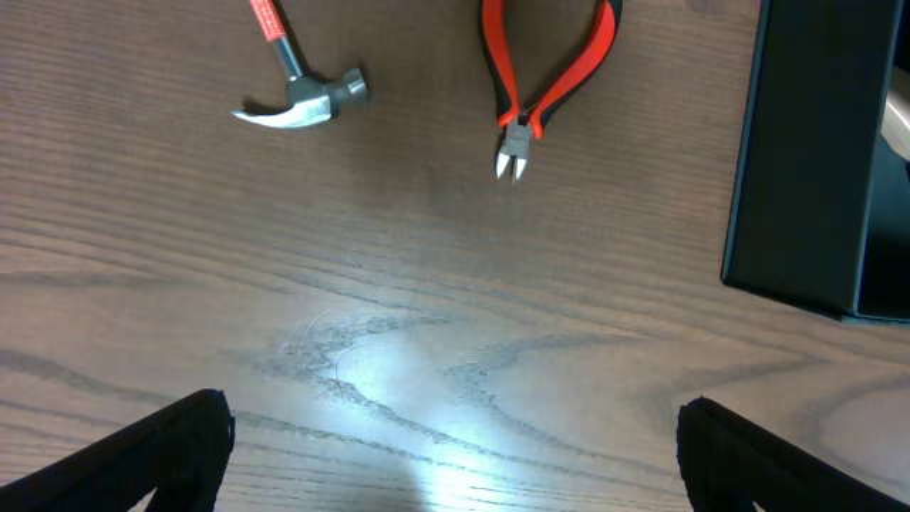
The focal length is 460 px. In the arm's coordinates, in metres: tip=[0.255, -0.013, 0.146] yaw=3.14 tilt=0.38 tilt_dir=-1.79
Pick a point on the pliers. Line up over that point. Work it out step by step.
Pliers: pixel (522, 121)
Going straight down, the gripper lands at: (431, 293)
Error right in the image ~ 0.046 m
Error up in the image ~ 0.091 m
Image right, in the arm's axes = (cos(yaw), sin(yaw)) = (cos(3.14), sin(3.14)) = (-1.000, 0.002)
Image up, in the arm's axes = (-sin(yaw), cos(yaw)) = (-0.002, -1.000)
Move = error right * image right + error up * image up = 0.046 * (-1.000, 0.002) + 0.091 * (-0.002, -1.000) = (-0.046, -0.091) m
New position = tip + move = (0.255, -0.013) + (-0.046, -0.091) = (0.209, -0.104) m
Length of the move = sqrt((-0.046)**2 + (-0.091)**2) = 0.102 m
Lined up before the move (within 0.02 m)? 0.102 >= 0.02, so no
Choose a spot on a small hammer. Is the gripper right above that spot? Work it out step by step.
Small hammer: pixel (314, 97)
Going straight down, the gripper lands at: (431, 293)
Error right in the image ~ -0.057 m
Error up in the image ~ 0.099 m
Image right, in the arm's axes = (cos(yaw), sin(yaw)) = (cos(3.14), sin(3.14)) = (-1.000, 0.002)
Image up, in the arm's axes = (-sin(yaw), cos(yaw)) = (-0.002, -1.000)
Move = error right * image right + error up * image up = -0.057 * (-1.000, 0.002) + 0.099 * (-0.002, -1.000) = (0.057, -0.099) m
New position = tip + move = (0.255, -0.013) + (0.057, -0.099) = (0.312, -0.112) m
Length of the move = sqrt(0.057**2 + (-0.099)**2) = 0.114 m
Lined up (within 0.02 m)? 0.114 >= 0.02, so no
